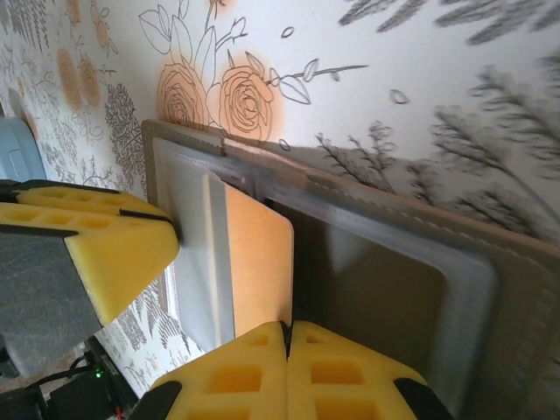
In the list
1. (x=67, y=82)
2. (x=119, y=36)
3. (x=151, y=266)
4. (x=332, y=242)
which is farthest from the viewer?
(x=67, y=82)

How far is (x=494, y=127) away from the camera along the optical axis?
0.06 m

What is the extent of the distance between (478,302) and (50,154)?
0.39m

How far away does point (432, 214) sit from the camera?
72mm

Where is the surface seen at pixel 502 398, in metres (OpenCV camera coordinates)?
(0.047, 0.040, 0.072)

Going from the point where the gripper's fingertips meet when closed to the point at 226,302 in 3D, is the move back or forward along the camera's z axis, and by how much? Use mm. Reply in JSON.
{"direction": "forward", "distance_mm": 31}

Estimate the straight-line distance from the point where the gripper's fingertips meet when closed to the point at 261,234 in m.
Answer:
0.03

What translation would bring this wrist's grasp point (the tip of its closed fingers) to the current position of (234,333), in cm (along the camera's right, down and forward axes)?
(-1.9, 0.9, 3.0)

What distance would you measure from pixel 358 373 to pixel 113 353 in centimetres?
41.6

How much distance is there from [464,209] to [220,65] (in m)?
0.09

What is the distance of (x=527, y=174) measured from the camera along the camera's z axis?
0.197 ft

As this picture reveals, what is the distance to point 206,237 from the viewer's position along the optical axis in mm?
126

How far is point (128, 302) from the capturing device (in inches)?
5.01

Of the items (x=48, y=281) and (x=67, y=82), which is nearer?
(x=48, y=281)

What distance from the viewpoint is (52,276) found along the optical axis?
0.11 metres

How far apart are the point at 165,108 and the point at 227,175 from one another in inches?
2.21

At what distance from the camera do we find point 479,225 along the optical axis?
67 mm

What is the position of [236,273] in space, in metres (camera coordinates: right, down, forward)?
(-0.015, 0.021, 0.113)

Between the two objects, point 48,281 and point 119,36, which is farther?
point 119,36

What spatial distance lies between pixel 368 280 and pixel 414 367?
23 millimetres

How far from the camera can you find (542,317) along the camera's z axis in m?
0.06

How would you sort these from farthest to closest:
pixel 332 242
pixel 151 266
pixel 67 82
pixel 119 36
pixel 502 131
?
pixel 67 82 > pixel 119 36 > pixel 151 266 > pixel 332 242 > pixel 502 131

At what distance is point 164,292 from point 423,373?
14.2 centimetres

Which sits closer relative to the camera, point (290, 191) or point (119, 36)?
point (290, 191)

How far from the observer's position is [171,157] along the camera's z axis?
5.43 inches

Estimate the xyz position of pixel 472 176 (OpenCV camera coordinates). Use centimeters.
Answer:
(3.7, -0.7, 6.7)

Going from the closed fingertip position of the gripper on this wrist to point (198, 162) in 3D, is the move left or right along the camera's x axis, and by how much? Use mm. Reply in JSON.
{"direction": "left", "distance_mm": 31}
